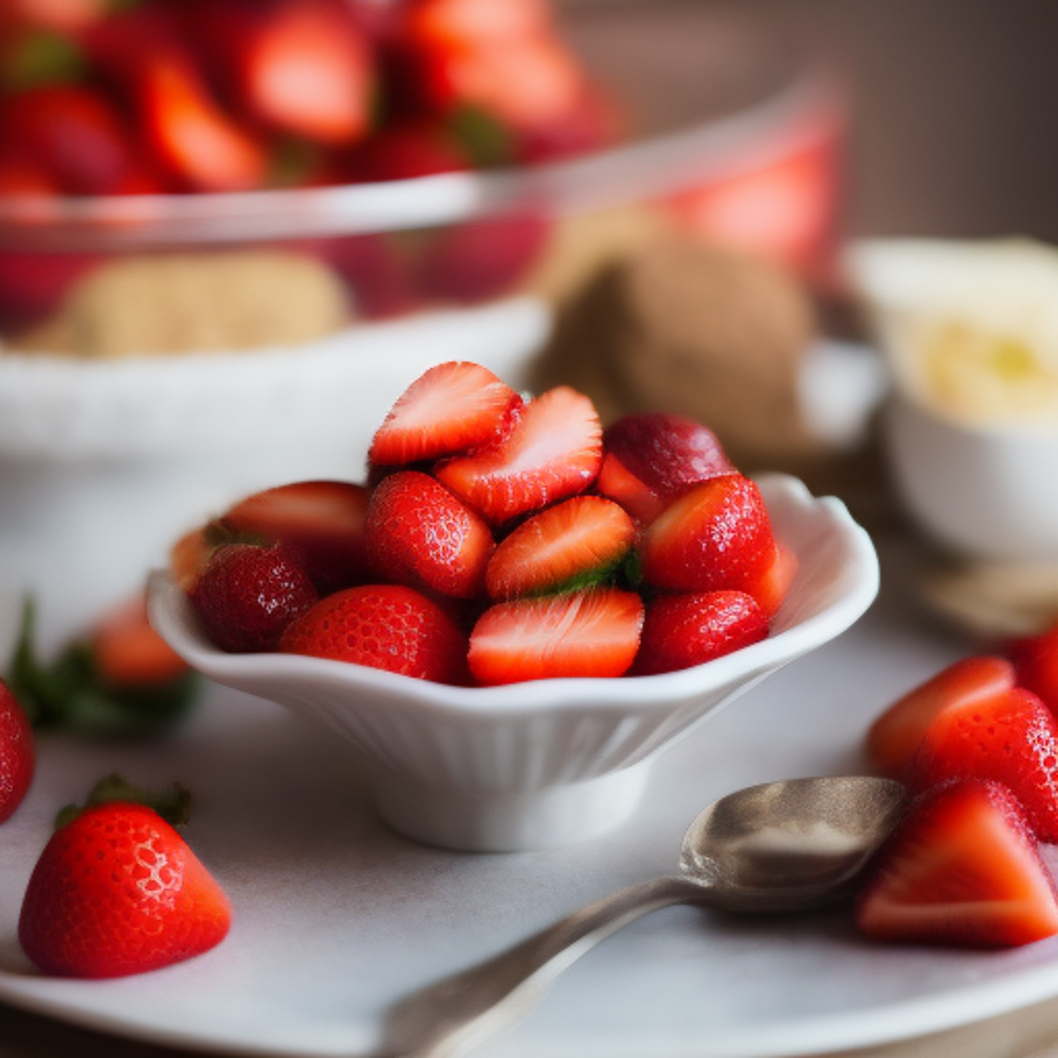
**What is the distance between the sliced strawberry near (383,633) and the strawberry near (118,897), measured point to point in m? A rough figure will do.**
0.06m

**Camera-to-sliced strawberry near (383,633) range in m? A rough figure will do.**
0.40m

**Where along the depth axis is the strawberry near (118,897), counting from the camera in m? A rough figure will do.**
0.39m

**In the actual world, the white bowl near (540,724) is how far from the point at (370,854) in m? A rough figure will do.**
0.06m

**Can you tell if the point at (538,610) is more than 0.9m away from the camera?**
No

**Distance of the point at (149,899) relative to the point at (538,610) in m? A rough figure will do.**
0.08m

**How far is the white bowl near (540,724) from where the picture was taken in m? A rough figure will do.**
0.40m

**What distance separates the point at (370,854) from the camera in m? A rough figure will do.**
0.44m

